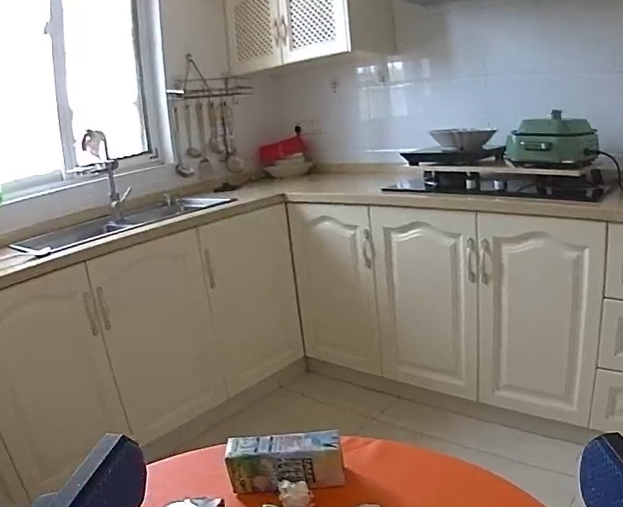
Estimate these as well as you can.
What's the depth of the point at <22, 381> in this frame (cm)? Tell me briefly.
140 centimetres.

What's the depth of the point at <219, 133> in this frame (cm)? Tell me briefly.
258 centimetres.

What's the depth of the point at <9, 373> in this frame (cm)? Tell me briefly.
137 centimetres.

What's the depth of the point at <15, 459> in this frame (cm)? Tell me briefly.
138 centimetres.

